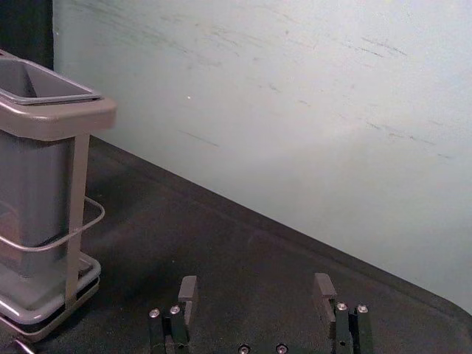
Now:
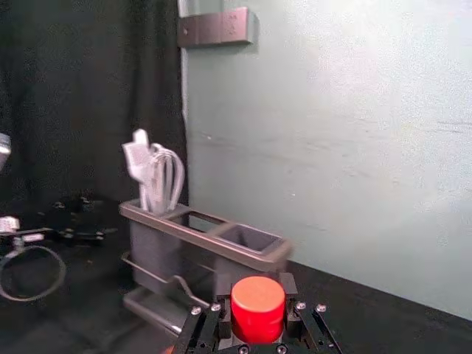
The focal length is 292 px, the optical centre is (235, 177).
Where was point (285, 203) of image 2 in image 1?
[177, 108]
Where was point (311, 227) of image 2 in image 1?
[203, 140]
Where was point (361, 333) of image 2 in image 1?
[223, 261]
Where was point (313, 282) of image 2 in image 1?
[182, 195]
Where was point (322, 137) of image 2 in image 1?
[235, 29]
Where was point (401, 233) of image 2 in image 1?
[294, 160]
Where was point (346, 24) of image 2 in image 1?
out of view
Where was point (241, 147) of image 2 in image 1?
[131, 22]
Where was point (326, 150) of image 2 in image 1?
[236, 48]
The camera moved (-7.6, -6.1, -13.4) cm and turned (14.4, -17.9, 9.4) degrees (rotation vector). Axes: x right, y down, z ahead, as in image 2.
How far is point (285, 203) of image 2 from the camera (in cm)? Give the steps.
Same point in image 1: (177, 108)
Lens distortion: small
Corrected for the turn = (177, 108) rotated by (-14.4, 17.9, -9.4) degrees = (265, 186)
Shift in x = 265 - 285 = -20 px
Pixels from centre = 265 - 235 = 30 px
Depth = (focal length · move right - pixels from centre · move ahead) / shift = (292 · (-7.6) - 30 · (-13.4)) / (-20) = (-2219.2 - (-402)) / (-20) = -1817.2 / (-20) = 90.9 cm
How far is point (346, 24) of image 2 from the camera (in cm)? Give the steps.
Same point in image 1: out of view, so can't triangulate
Estimated depth ≈ 71.3 cm
